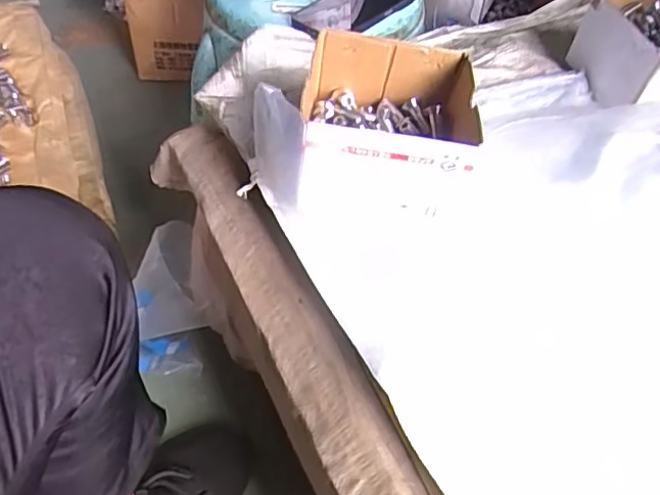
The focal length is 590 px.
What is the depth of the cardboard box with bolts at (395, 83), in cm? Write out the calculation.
Endpoints: (299, 108), (477, 108)
Physical size ≈ 14.7 cm
Size in pixels = 477 - 299 = 178 px
Distance = focal length × physical size / size in pixels = 590 × 14.7 / 178 = 48.7 cm
